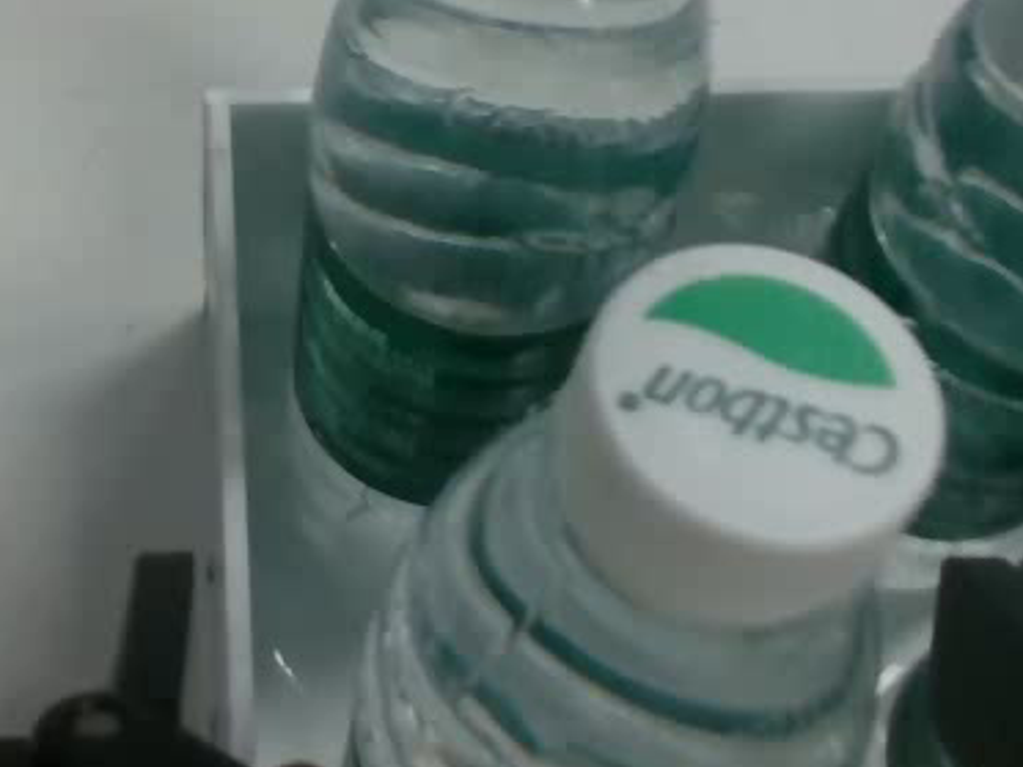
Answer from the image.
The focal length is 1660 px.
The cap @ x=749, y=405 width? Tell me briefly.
3.2cm, roughly.

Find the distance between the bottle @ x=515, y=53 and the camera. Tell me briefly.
23.0cm.

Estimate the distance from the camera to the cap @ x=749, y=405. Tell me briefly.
Roughly 15.6cm from the viewpoint.

